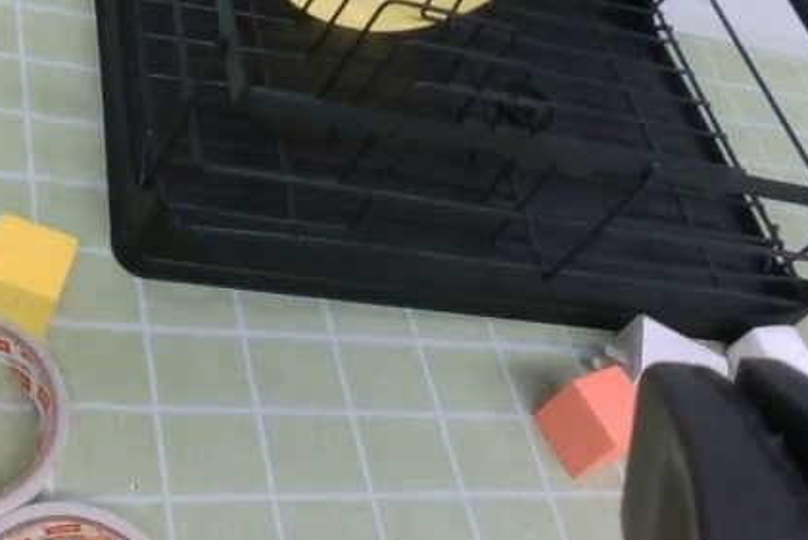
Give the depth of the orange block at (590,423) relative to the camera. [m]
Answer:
0.561 m
